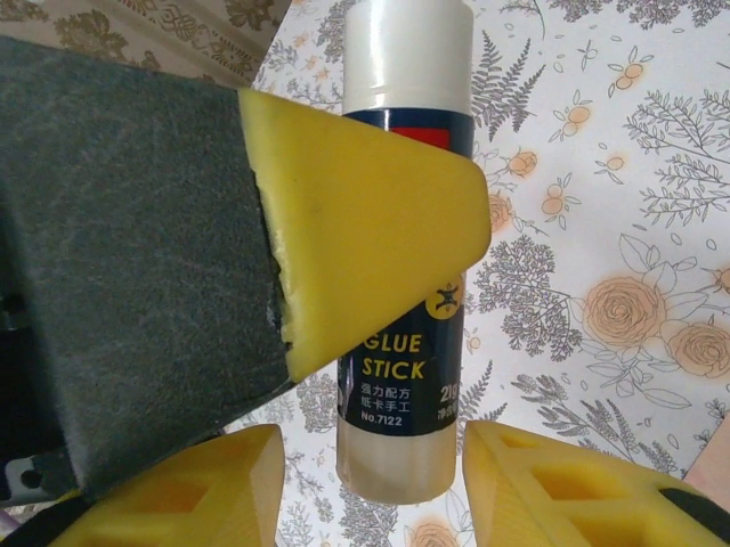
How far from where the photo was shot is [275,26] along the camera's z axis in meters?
0.62

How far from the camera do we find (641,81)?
0.26m

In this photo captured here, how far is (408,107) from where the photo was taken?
72 millimetres

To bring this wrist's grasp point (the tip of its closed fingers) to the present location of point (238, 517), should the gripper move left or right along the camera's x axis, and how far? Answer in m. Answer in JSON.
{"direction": "left", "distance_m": 0.020}

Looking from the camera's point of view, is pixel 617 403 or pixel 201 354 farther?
pixel 617 403

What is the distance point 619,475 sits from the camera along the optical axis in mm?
67

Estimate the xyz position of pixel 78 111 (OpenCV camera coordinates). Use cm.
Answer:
(-3.0, -1.7, 4.5)

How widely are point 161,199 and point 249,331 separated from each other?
0.02 m

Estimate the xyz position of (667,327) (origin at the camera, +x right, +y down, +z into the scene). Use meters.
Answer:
(0.157, 0.029, 0.232)

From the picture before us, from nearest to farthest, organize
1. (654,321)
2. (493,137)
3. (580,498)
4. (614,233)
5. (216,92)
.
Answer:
(216,92), (580,498), (654,321), (614,233), (493,137)

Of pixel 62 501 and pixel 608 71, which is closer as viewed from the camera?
pixel 62 501

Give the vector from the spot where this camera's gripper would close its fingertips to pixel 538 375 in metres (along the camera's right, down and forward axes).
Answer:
(0.102, 0.027, 0.176)

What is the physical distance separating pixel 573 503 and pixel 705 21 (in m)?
0.30

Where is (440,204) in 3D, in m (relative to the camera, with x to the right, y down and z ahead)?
(0.010, -0.010, 0.064)

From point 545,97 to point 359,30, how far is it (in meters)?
0.27

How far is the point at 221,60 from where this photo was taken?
0.60 meters

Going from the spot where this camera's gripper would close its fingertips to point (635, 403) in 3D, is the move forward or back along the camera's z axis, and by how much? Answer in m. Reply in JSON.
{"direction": "forward", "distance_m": 0.141}

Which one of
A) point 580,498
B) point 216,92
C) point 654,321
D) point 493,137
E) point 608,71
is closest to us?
point 216,92

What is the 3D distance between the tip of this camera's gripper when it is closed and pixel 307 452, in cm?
31.3

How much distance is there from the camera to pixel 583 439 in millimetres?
247

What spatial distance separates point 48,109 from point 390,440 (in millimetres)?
69

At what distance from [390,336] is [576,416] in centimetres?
22.0

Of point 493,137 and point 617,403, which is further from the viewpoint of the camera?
point 493,137

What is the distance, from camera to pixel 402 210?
0.198ft

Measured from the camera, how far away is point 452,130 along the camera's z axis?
7.3 centimetres

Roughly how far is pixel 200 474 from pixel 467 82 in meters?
0.08

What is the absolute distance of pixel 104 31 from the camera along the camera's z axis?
508 millimetres
